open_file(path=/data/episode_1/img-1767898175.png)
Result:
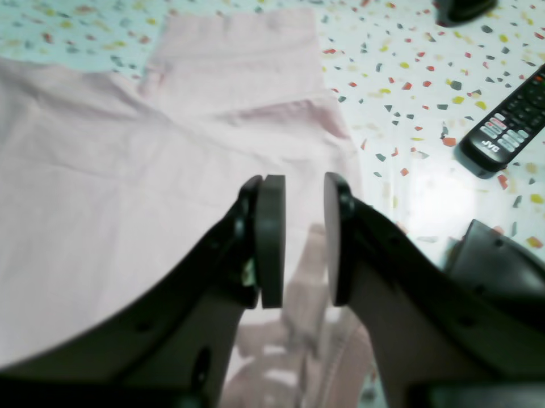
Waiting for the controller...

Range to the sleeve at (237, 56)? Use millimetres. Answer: 348 mm from the camera.
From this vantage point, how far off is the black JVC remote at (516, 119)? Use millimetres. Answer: Looks like 277 mm.
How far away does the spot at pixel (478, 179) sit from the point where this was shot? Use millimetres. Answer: Looks like 276 mm.
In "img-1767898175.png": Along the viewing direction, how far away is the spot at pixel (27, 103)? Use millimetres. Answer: That's 333 mm.
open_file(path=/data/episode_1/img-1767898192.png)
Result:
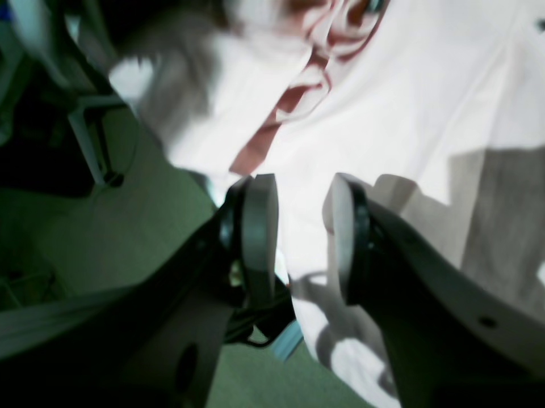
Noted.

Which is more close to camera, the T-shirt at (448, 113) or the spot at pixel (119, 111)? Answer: the T-shirt at (448, 113)
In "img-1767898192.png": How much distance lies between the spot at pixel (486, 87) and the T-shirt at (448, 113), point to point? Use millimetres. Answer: Around 24 mm.
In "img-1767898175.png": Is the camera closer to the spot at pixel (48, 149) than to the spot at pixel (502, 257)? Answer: no
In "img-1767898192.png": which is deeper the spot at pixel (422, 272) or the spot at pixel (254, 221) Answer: The spot at pixel (254, 221) is more distant.
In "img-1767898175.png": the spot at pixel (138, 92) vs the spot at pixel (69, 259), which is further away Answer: The spot at pixel (138, 92) is more distant.
